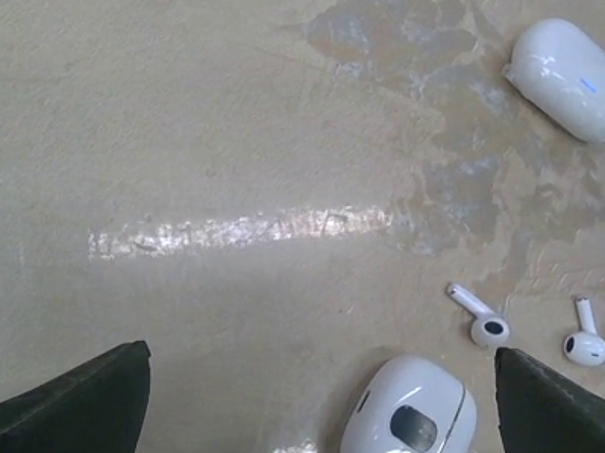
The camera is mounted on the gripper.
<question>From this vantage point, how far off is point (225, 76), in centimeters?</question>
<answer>Maybe 22.6 centimeters.</answer>
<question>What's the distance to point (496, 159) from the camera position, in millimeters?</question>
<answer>Close to 262 millimeters.</answer>
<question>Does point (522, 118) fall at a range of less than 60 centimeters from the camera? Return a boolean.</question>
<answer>True</answer>
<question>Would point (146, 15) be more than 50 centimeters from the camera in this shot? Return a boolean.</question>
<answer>False</answer>
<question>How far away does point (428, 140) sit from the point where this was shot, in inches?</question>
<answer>Its depth is about 9.9 inches.</answer>
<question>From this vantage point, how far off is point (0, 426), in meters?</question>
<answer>Maybe 0.093 meters.</answer>
